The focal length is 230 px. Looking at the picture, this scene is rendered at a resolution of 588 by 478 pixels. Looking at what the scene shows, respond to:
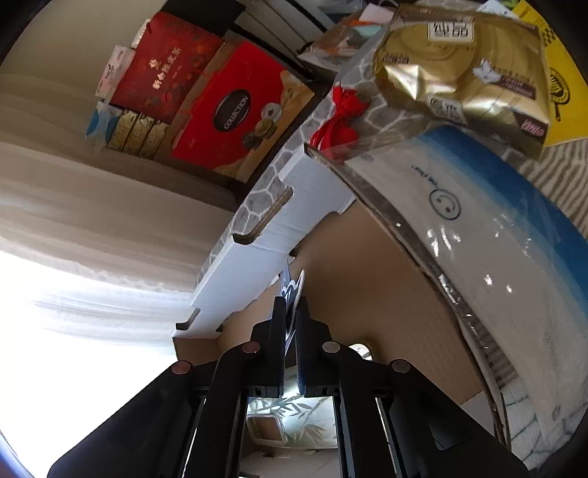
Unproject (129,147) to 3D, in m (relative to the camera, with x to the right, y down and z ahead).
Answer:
(-0.453, -0.274, 0.482)

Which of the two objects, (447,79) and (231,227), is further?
(231,227)

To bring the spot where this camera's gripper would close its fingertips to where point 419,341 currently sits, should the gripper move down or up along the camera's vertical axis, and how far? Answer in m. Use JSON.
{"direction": "down", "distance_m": 0.021}

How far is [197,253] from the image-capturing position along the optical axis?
17.59 inches

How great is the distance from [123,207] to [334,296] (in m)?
0.431

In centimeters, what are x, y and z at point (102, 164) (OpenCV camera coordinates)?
(-48.4, -20.7, 41.1)

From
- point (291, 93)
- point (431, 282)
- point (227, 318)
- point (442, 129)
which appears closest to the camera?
point (431, 282)

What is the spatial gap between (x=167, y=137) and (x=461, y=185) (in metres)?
0.648

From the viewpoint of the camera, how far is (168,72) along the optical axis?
1.244 ft

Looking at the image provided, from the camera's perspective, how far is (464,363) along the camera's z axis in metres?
0.085

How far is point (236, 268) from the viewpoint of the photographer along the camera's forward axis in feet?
0.568

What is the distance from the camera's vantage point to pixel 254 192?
259 millimetres

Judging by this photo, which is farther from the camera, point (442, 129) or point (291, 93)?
point (291, 93)

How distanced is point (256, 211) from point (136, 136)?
517 millimetres

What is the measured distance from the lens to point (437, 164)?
97 mm

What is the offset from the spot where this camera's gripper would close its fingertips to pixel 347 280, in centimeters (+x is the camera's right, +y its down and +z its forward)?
(4.0, -1.1, 2.3)

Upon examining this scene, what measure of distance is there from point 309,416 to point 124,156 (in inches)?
27.04

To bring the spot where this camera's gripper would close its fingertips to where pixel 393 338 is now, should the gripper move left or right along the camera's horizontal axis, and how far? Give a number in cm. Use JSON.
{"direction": "right", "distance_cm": 6.4}

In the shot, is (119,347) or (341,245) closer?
(341,245)

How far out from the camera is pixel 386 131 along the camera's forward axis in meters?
0.153

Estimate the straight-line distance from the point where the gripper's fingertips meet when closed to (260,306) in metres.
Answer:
0.093

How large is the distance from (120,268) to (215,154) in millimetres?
367

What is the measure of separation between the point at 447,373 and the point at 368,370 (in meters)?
0.075

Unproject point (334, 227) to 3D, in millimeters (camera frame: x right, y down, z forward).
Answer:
(35, -12, 168)

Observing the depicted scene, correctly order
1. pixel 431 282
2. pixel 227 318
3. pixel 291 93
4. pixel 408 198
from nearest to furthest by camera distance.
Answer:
pixel 431 282 < pixel 408 198 < pixel 227 318 < pixel 291 93

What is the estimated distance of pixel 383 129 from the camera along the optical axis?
0.155 meters

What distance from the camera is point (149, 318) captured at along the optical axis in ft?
1.093
